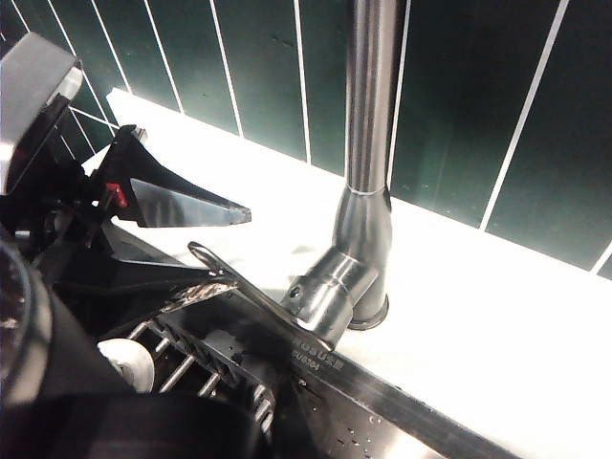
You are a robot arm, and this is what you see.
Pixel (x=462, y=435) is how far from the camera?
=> 28.8 cm.
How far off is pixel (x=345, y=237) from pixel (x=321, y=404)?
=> 14.4 cm.
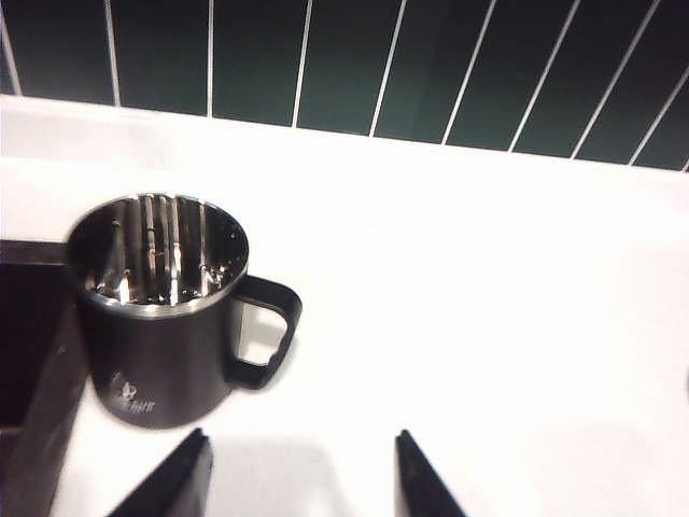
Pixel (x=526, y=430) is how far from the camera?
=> 33.1 cm.
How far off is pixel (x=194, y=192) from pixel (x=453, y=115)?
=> 26.2 cm.
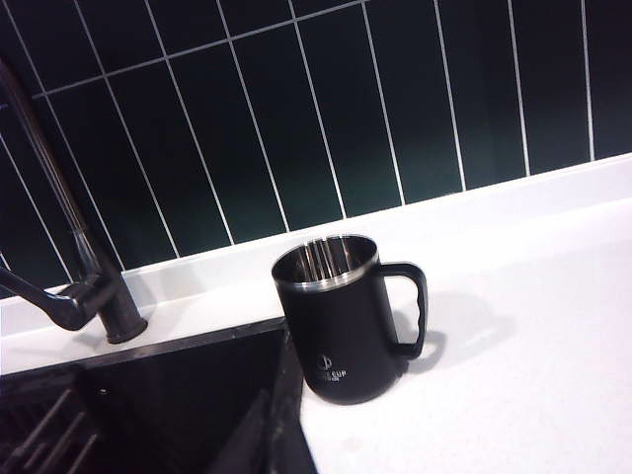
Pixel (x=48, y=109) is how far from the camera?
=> 54.1 cm.
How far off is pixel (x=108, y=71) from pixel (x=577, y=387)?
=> 56.0 cm.
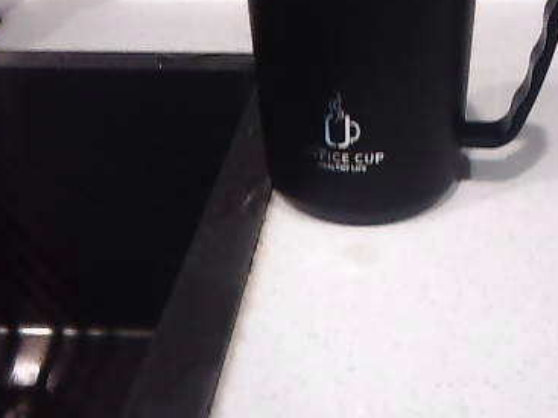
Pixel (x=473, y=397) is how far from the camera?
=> 19.8 cm.
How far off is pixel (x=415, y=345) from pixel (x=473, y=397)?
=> 2.7 cm.
